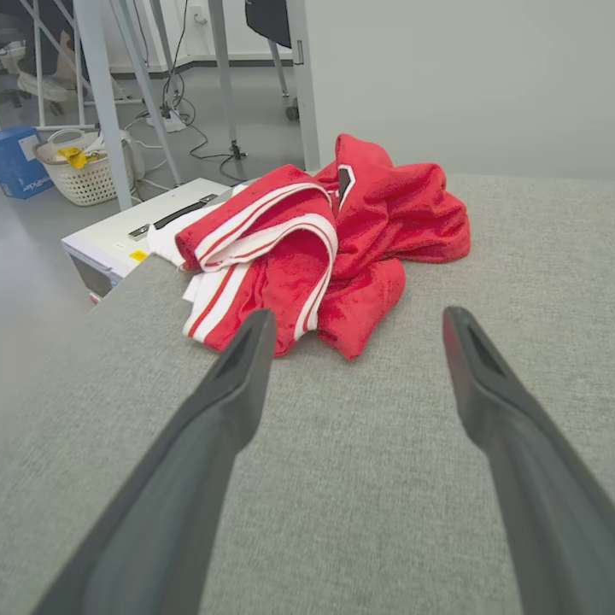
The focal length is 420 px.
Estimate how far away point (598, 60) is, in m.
0.502
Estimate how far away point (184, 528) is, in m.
0.062
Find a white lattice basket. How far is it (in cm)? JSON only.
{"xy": [84, 184], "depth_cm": 109.8}
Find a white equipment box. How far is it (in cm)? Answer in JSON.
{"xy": [107, 248], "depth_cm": 67.9}
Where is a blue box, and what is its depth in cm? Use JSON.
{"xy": [20, 172], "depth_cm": 117.8}
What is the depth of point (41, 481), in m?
0.190
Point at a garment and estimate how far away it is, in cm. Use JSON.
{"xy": [296, 250], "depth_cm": 24.7}
